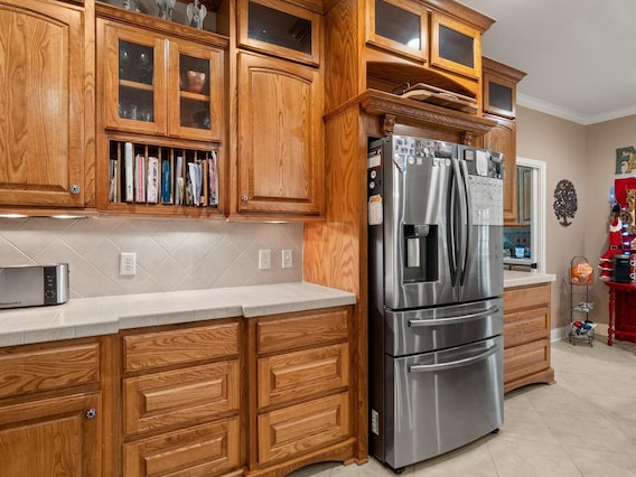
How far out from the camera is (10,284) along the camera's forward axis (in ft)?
5.29

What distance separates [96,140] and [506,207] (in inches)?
123

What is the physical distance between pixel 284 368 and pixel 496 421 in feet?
4.80

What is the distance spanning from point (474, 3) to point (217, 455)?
2989 millimetres

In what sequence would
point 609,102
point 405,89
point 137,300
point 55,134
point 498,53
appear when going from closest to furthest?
point 55,134 → point 137,300 → point 405,89 → point 498,53 → point 609,102

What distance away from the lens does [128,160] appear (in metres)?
1.78

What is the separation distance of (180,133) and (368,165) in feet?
3.34

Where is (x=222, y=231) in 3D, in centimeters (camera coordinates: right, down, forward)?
(-61, -5, 229)

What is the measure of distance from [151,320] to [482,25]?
274cm

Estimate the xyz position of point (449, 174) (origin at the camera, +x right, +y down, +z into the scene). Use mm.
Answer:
(742, -363, 2071)

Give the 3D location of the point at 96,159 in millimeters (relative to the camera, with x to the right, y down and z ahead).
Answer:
(-1047, -373, 1708)

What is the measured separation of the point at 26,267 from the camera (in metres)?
1.64

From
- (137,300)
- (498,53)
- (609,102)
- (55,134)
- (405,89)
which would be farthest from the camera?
(609,102)

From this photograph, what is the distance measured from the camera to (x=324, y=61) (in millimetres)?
2259

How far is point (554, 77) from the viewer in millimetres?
3523

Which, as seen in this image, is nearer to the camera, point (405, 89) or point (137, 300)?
point (137, 300)

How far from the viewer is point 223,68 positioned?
1.99 m

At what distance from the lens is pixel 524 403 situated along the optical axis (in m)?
2.80

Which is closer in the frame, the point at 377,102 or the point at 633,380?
the point at 377,102

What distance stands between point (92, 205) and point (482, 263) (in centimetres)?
214

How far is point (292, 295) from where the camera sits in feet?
6.72

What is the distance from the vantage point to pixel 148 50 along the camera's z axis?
182 centimetres

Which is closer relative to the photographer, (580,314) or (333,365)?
(333,365)
